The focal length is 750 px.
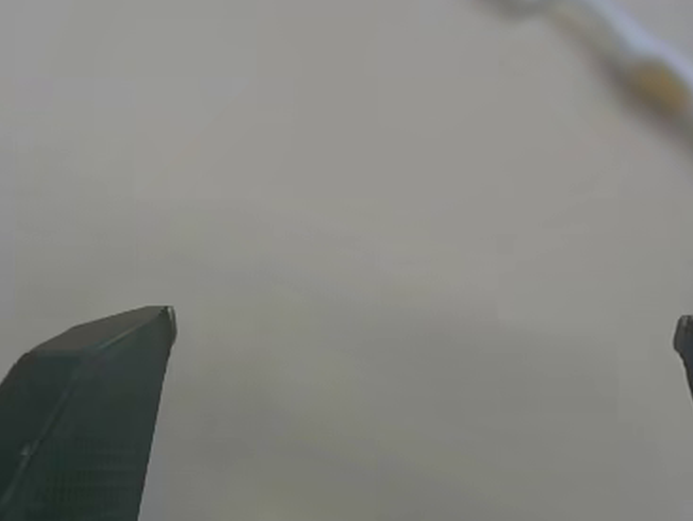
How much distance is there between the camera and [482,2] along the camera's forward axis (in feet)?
0.731

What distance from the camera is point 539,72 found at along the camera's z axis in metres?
0.202

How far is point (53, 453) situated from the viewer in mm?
66

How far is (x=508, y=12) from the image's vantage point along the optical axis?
0.220m

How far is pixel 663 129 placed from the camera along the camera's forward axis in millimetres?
187

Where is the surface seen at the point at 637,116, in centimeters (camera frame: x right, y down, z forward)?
(7.5, -3.7, 19.0)

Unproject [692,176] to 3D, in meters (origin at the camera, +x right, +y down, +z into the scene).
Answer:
(0.083, -0.020, 0.176)

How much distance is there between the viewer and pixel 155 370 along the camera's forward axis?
9.4cm

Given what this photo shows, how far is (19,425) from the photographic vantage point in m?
0.065

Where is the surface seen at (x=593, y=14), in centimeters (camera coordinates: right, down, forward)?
(7.3, -7.2, 21.8)

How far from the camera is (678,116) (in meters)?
0.190

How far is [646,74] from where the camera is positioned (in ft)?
0.657
